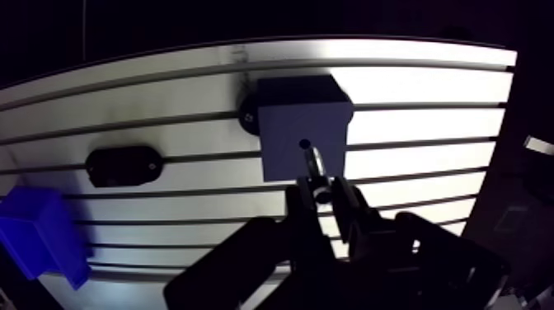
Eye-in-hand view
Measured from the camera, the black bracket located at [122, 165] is 0.340 m away.
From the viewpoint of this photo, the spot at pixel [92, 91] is 0.306 m away.
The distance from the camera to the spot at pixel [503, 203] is 1.776 m.
